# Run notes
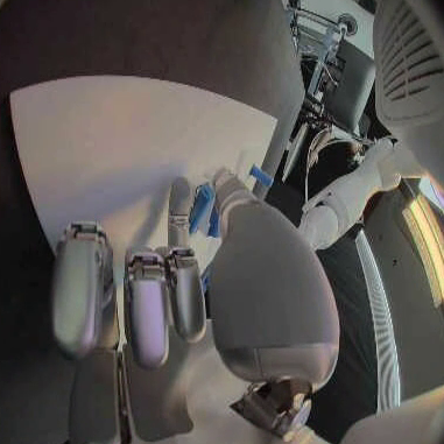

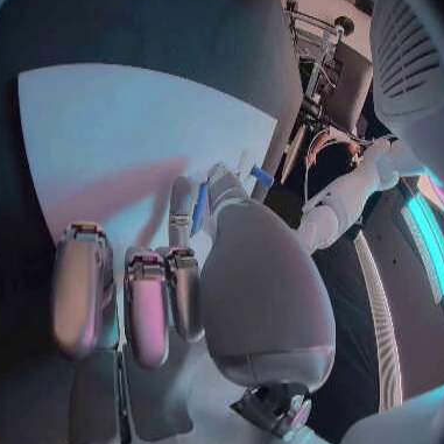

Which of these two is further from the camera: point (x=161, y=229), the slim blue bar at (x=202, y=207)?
slim blue bar at (x=202, y=207)
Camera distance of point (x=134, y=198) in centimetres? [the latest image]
9.6
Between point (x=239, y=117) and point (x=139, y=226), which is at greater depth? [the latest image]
point (x=239, y=117)
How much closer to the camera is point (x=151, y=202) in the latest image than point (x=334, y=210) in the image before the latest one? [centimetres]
24.4
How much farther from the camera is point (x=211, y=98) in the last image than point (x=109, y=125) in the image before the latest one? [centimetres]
5.7
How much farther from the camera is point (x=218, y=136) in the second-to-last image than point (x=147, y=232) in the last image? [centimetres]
3.5
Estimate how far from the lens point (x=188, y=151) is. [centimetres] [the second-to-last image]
12.7
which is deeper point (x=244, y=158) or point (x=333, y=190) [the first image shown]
point (x=333, y=190)
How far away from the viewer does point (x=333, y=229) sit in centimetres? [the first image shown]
34.6
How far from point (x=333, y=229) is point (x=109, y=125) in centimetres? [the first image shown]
44.5
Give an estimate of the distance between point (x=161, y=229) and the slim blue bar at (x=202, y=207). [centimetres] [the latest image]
4.8
